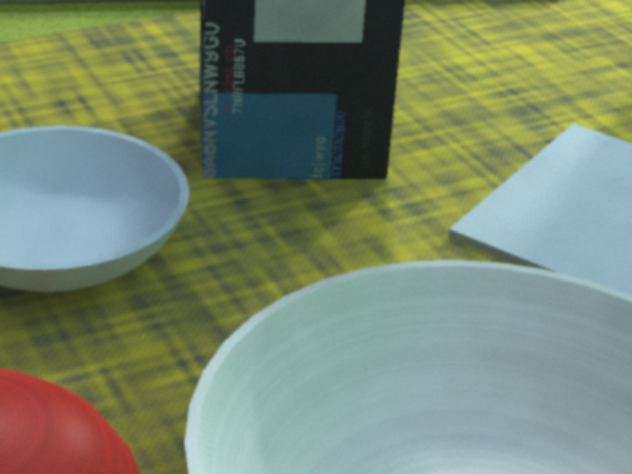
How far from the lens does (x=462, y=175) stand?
0.531m

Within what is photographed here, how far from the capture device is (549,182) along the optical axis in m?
0.523

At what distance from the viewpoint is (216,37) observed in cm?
48.4

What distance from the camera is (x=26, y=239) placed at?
0.468 meters

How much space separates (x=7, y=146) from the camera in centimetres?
48.8

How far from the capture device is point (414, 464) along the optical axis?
386 millimetres

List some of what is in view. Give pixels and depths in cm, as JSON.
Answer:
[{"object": "bowl", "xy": [51, 206], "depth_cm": 48.7}]

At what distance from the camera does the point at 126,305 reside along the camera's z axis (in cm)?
44.7

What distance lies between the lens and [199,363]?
424 millimetres
